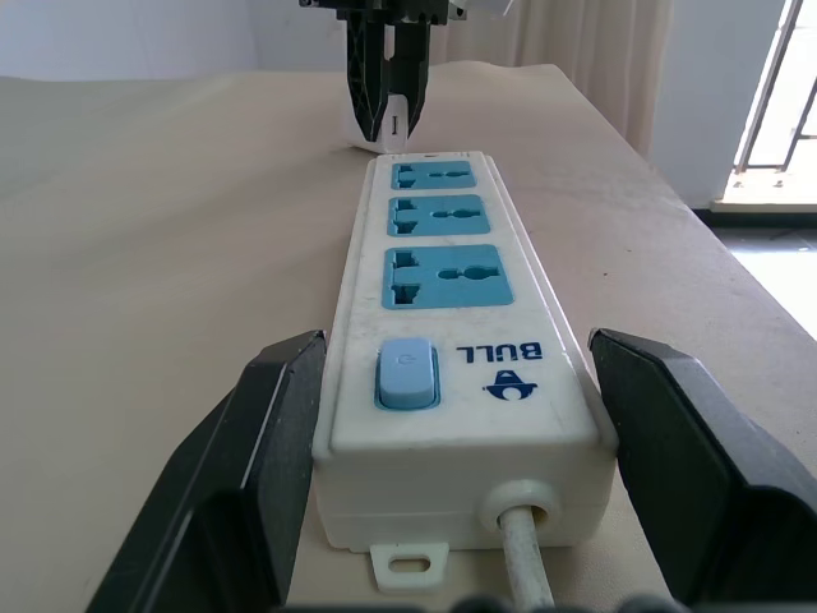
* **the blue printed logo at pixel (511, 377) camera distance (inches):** 4
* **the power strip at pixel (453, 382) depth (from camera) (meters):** 0.10
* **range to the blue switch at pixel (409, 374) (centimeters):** 10
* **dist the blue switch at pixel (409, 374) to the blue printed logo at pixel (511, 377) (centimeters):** 2
